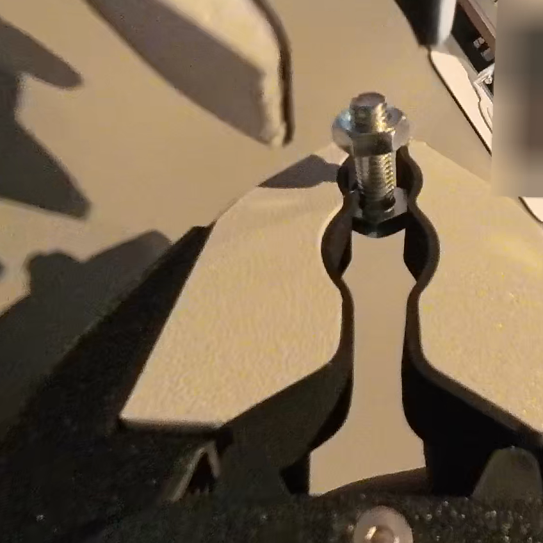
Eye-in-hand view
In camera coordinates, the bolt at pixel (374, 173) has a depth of 102 mm.
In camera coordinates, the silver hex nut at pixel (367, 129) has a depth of 96 mm.
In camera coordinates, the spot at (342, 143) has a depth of 101 mm.
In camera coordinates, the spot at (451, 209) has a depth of 93 mm.
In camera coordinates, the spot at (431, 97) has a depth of 453 mm.
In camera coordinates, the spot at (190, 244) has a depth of 96 mm.
